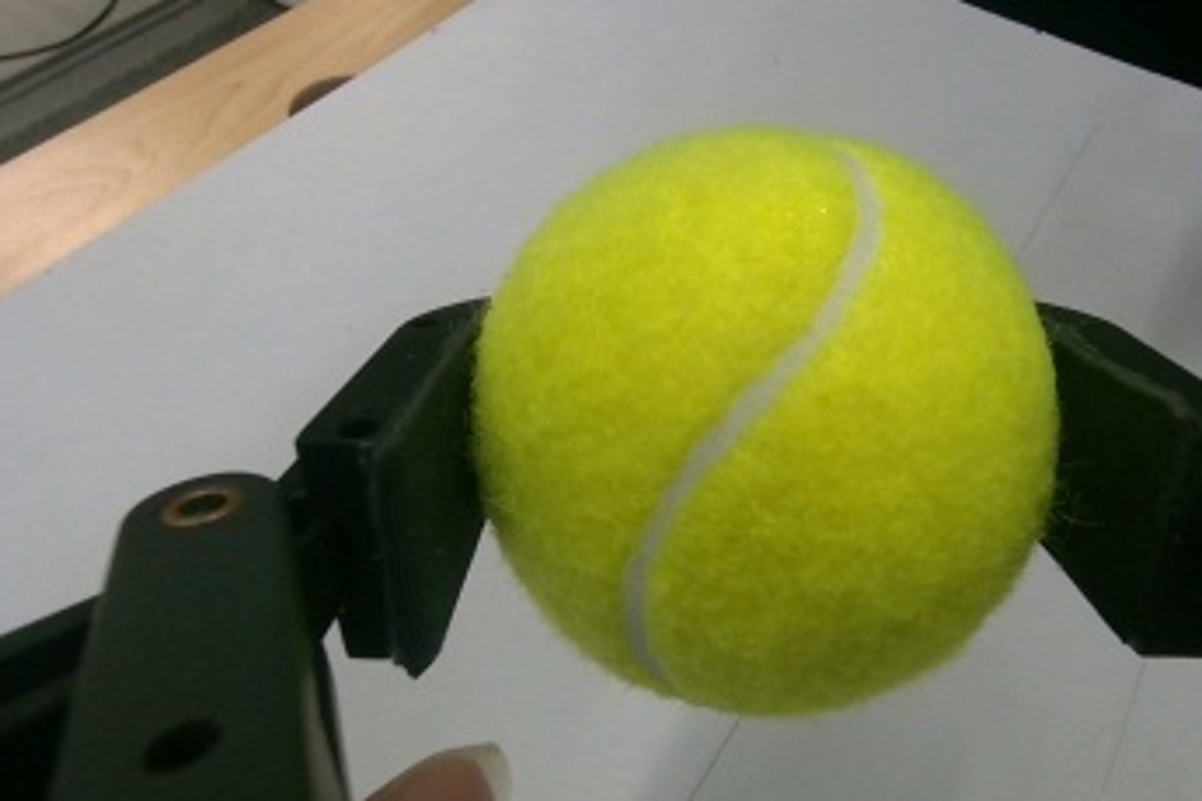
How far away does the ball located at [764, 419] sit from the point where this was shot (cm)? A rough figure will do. 7 centimetres
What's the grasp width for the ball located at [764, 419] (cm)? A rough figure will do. 7 centimetres
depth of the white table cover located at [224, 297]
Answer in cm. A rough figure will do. 28 centimetres
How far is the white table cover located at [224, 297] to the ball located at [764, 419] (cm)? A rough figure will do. 28 centimetres
